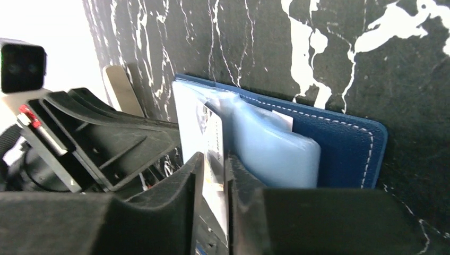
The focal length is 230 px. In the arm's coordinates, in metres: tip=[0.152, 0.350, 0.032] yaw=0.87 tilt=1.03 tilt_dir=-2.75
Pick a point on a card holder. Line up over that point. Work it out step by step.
Card holder: at (351, 136)
Spot straight below the gripper: (213, 157)
Gap right in the image ≈ 0.072 m
Gap up in the image ≈ 0.041 m
Image right, in the arm's axes = (cos(yaw), sin(yaw)) = (cos(0.87), sin(0.87)) = (0.645, 0.764)
Image up, in the arm's axes = (-sin(yaw), cos(yaw)) = (-0.764, 0.645)
Move = gap right · image right + gap up · image up = 0.072 · (0.645, 0.764) + 0.041 · (-0.764, 0.645) = (0.015, 0.081) m
New position = tip + move = (0.152, 0.350) + (0.015, 0.081) = (0.167, 0.431) m
Distance to move = √(0.015² + 0.081²) = 0.082 m
Already lined up (within 0.02 m)? 0.082 ≥ 0.02, so no
